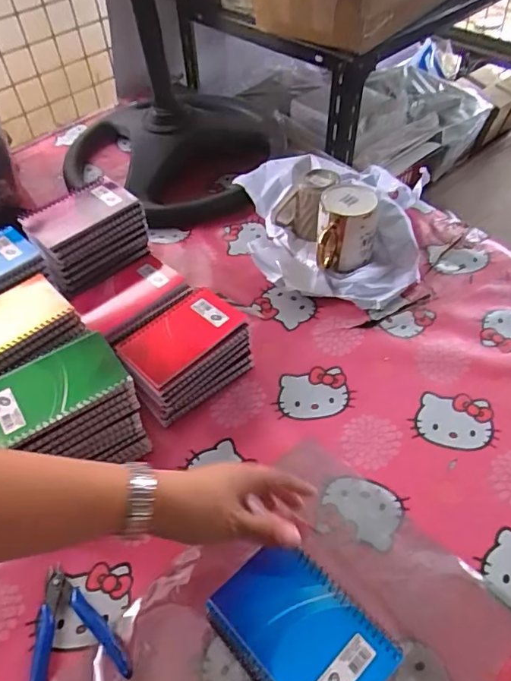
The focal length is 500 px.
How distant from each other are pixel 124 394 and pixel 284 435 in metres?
0.19

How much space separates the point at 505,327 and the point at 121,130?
0.76 metres

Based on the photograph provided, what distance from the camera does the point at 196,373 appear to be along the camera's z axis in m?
0.56

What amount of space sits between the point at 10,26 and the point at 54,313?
67.3 cm

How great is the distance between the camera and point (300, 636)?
385 mm

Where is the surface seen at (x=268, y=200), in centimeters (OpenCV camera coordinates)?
(2.1, -22.5, 80.6)

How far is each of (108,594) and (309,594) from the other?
19.1 centimetres

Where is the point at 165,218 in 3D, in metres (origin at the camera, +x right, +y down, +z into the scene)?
(-0.143, -0.196, 0.803)

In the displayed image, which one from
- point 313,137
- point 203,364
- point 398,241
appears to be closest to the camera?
point 203,364

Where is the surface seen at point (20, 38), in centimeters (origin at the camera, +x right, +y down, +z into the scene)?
(-42.7, -54.8, 91.3)

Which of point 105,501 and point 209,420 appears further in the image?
point 209,420

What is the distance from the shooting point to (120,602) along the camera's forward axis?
0.46 metres

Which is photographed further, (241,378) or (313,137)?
(313,137)

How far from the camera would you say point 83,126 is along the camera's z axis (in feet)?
3.31

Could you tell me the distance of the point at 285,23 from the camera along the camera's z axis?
836 millimetres

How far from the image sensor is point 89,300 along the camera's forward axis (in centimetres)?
64.0

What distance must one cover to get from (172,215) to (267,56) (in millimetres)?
653

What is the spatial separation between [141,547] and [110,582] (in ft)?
0.13

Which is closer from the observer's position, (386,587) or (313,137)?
(386,587)

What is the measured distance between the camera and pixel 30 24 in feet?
2.98

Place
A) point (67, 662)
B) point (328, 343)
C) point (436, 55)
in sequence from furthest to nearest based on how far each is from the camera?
point (436, 55)
point (328, 343)
point (67, 662)

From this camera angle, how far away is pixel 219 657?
1.400 feet

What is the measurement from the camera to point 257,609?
398 mm
